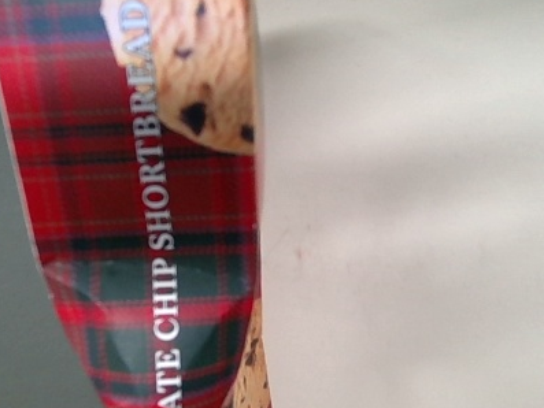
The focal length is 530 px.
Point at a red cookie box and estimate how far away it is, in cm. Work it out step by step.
Location: (144, 210)
Opposite edges: (40, 261), (257, 222)
Size in pixels = √((257 − 40)² + (261 − 222)²) = 220 px
Actual size ≈ 3.8 cm
Depth = focal length × actual size / size in pixels = 530 × 3.8 / 220 = 9.2 cm
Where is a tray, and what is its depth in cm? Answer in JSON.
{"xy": [472, 236], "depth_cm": 24.2}
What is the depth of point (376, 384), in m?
0.264
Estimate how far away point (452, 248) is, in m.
0.244
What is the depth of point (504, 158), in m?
0.233
